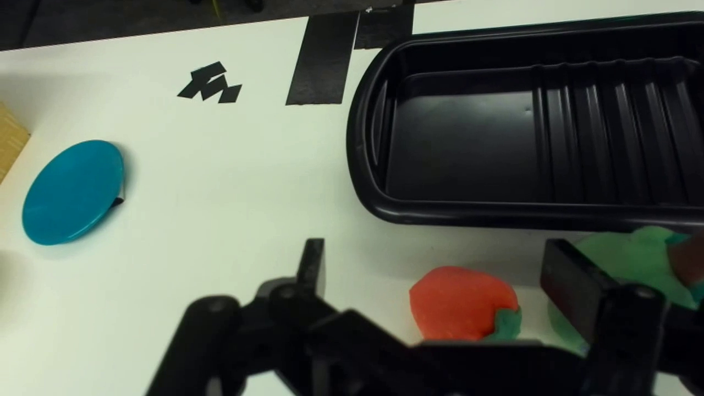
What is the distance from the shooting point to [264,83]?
1.147 feet

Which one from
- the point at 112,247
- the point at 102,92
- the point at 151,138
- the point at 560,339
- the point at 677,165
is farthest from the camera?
the point at 102,92

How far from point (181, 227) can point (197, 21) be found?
1.450 metres

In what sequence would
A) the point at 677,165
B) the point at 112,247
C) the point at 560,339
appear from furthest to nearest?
the point at 112,247
the point at 677,165
the point at 560,339

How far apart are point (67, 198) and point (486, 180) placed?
0.334 metres

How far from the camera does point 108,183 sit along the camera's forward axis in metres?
0.332

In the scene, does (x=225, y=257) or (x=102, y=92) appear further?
(x=102, y=92)

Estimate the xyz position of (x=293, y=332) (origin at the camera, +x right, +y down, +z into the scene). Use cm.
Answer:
(-1.5, 3.4, 10.3)

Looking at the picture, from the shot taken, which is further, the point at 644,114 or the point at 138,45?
the point at 138,45

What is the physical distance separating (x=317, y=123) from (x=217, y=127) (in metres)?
0.089

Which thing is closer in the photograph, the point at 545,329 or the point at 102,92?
the point at 545,329

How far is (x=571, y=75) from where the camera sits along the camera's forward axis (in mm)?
283

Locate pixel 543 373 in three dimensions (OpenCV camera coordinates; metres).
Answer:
(0.041, 0.037, 0.087)

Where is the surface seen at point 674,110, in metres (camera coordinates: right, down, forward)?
(0.202, -0.056, 0.255)

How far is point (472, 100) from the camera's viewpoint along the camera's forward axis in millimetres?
293

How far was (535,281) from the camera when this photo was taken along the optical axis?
0.231 metres

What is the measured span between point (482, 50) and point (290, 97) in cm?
15.4

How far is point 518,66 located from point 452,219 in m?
0.143

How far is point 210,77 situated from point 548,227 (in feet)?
1.008

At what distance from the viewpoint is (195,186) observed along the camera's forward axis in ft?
1.048

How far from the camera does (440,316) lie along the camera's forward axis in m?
0.199

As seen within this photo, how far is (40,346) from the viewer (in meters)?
0.292

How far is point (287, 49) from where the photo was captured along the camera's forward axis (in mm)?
362
